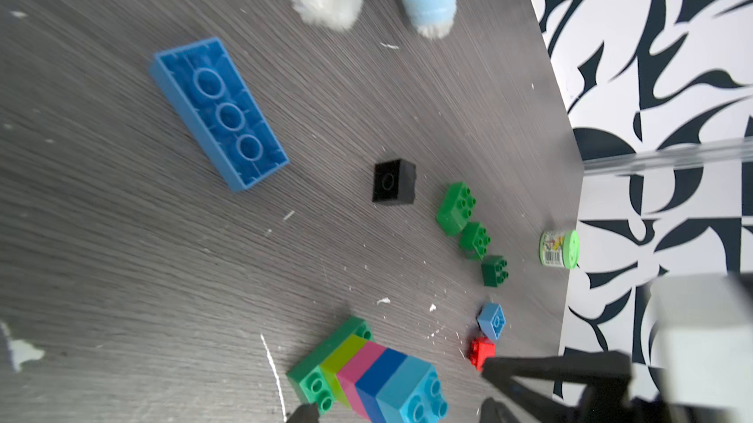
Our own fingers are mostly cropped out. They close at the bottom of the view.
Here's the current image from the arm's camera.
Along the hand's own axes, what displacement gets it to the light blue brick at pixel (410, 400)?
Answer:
0.8 cm right, 5.0 cm down, 4.6 cm forward
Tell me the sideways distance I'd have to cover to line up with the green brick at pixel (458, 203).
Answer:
6.6 cm right
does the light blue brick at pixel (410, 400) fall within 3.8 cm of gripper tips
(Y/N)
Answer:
N
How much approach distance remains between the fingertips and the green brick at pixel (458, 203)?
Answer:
24.4 cm
